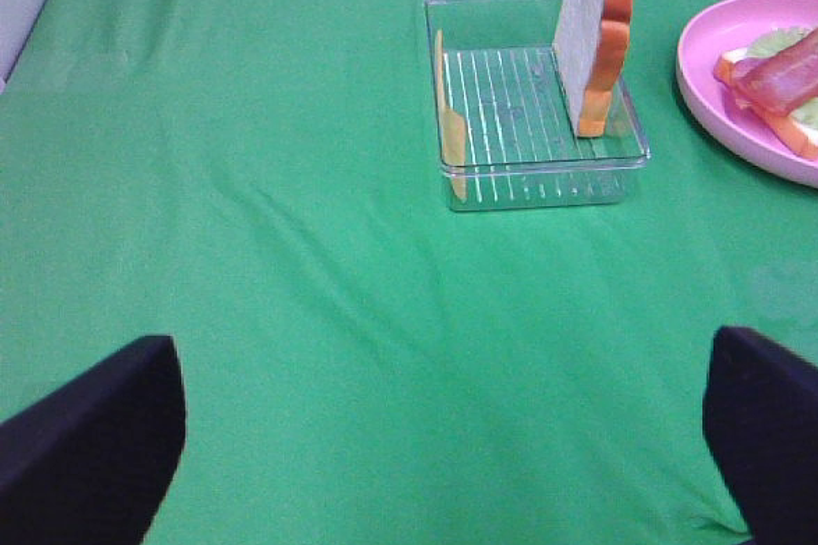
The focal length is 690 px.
<question>fingertips to the bread slice at (595,9), forward component along the gripper's axis only?</question>
<answer>about 0.357 meters</answer>
<question>Which way and how far, horizontally and vertically, to line the fingers up with the bread slice at (595,9)?</question>
<answer>right: 0.103 meters, up: 0.028 meters</answer>
